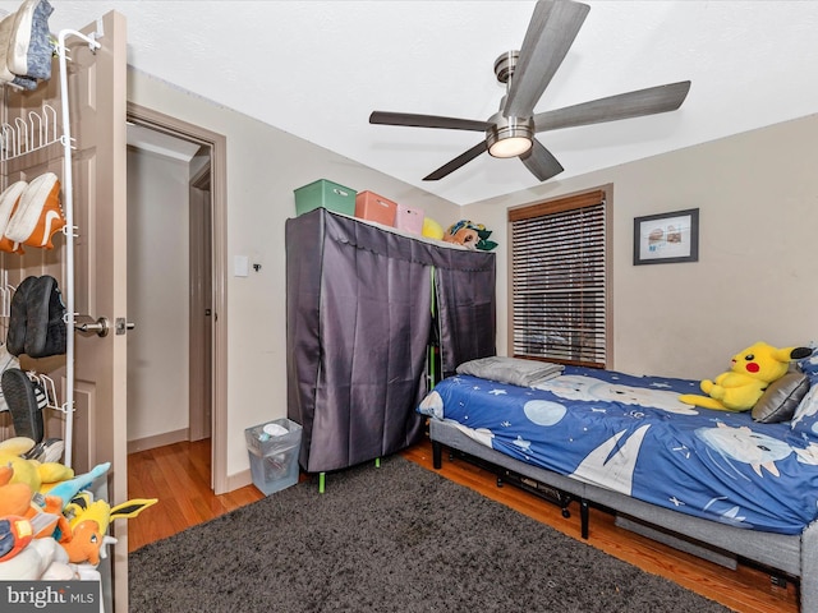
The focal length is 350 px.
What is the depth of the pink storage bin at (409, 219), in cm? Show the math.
Edges: (396, 216), (423, 222)
Physical size across the line of sight ≈ 23.2 cm
Size in pixels = √((423 − 396)² + (222 − 216)²) = 28 px
Depth = focal length × physical size / size in pixels = 350 × 23.2 / 28 = 290.0 cm
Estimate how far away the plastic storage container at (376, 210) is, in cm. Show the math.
Edges: (355, 202), (397, 213)
Physical size across the line of sight ≈ 31.5 cm
Size in pixels = √((397 − 355)² + (213 − 202)²) = 43 px
Depth = focal length × physical size / size in pixels = 350 × 31.5 / 43 = 256.4 cm
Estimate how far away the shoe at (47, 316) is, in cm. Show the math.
Edges: (45, 275), (45, 357)
Physical size across the line of sight ≈ 25.5 cm
Size in pixels = 357 − 275 = 82 px
Depth = focal length × physical size / size in pixels = 350 × 25.5 / 82 = 108.8 cm
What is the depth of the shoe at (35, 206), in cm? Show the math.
Edges: (53, 172), (20, 245)
Physical size across the line of sight ≈ 24.3 cm
Size in pixels = √((53 − 20)² + (245 − 172)²) = 80 px
Depth = focal length × physical size / size in pixels = 350 × 24.3 / 80 = 106.3 cm
